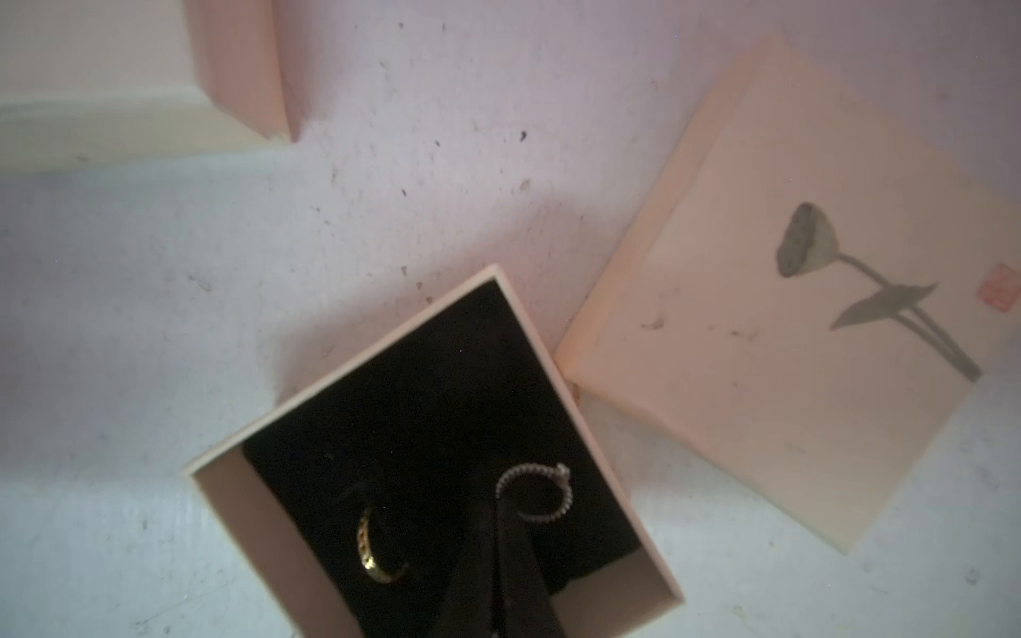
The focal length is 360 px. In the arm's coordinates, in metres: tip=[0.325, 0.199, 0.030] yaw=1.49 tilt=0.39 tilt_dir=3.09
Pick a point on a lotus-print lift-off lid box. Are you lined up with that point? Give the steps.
Lotus-print lift-off lid box: at (356, 463)
Where the gripper would land: (498, 478)
Offset right in the image ≈ -0.040 m
Offset up in the image ≈ 0.012 m
Image right, in the arm's axes = (cos(yaw), sin(yaw)) = (cos(1.49), sin(1.49)) = (0.081, 0.997)
Image up, in the arm's axes = (-sin(yaw), cos(yaw)) = (-0.997, 0.081)
Move = offset right * image right + offset up * image up = -0.040 * (0.081, 0.997) + 0.012 * (-0.997, 0.081) = (-0.015, -0.039) m
Target = tip + move = (0.325, 0.199) + (-0.015, -0.039) = (0.310, 0.160) m
Length of the move = sqrt((-0.015)^2 + (-0.039)^2) = 0.042 m
Lined up (within 0.02 m)? 0.042 >= 0.02, so no
